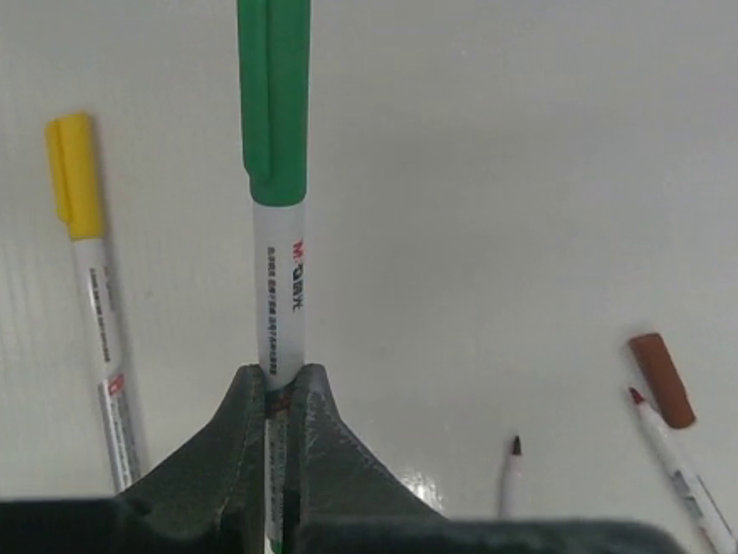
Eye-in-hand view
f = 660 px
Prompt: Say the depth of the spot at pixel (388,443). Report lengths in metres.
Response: 0.24 m.

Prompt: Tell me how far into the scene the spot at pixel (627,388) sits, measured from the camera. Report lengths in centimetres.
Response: 27 cm.

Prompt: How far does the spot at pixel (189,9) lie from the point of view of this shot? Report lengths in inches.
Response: 9 in.

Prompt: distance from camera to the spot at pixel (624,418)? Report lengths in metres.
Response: 0.27 m.

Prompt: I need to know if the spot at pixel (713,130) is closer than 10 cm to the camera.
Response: No.

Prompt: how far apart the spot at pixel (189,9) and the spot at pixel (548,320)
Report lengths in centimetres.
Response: 17 cm.

